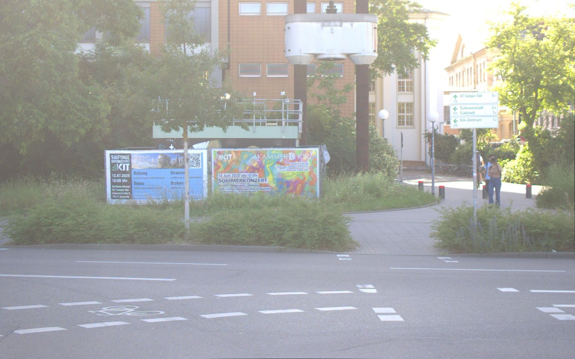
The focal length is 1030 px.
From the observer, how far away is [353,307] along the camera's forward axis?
40.9ft

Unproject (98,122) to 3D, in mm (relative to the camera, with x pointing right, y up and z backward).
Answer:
(-6390, 1797, -34943)

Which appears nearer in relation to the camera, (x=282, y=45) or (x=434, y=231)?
(x=434, y=231)

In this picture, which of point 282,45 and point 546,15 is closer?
point 546,15

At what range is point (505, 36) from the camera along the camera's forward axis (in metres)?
59.3

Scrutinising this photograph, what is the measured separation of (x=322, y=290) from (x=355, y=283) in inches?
42.5

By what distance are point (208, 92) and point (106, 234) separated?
3.96 meters

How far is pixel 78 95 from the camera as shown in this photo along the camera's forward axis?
3513 centimetres

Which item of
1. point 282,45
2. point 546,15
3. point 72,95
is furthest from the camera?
point 282,45

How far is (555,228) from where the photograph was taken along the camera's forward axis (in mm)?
20825

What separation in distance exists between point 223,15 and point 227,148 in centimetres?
2960

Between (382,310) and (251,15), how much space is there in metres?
49.8

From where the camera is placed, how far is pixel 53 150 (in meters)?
42.0

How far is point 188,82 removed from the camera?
74.0 feet

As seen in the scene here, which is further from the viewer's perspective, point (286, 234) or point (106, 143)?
point (106, 143)

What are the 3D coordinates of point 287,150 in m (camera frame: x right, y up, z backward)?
(0.07, 0.79, -32.51)

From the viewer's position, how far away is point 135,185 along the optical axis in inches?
1299

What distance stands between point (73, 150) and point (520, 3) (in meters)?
31.2

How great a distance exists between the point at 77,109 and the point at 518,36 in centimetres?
3302

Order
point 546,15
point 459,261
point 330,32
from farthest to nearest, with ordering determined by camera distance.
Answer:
point 546,15
point 330,32
point 459,261

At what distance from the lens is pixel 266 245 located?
73.3ft

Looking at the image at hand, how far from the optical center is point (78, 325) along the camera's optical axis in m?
10.9

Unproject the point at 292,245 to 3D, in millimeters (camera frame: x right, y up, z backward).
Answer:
(146, -1478, -21956)
